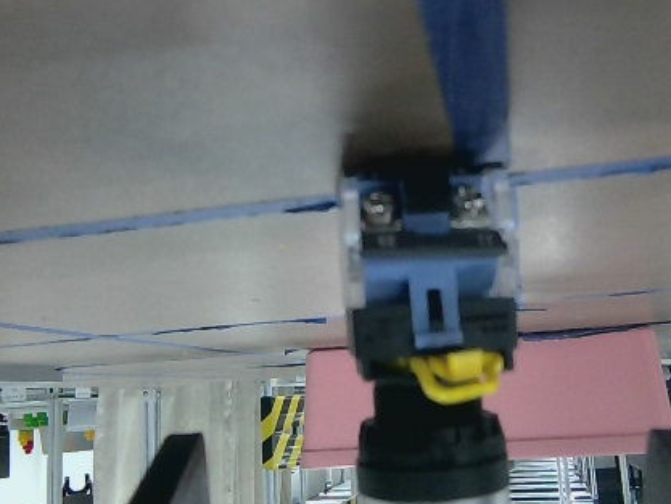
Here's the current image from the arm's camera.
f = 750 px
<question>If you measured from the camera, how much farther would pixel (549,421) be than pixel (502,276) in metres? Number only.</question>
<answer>0.464</answer>
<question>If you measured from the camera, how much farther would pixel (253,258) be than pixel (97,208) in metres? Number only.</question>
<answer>0.068</answer>
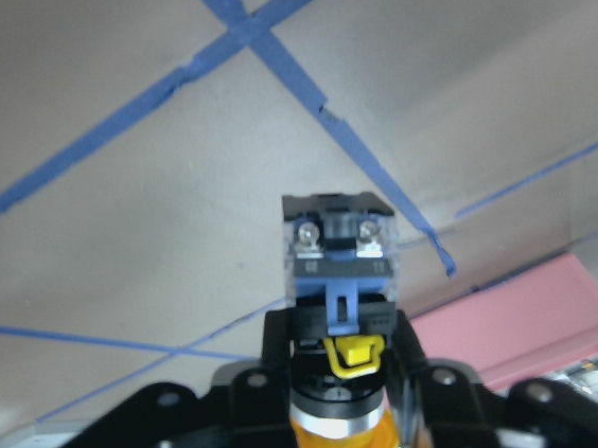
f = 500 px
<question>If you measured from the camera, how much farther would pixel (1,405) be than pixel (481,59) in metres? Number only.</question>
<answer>0.205</answer>
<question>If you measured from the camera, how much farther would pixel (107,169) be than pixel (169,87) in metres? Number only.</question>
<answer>0.029</answer>
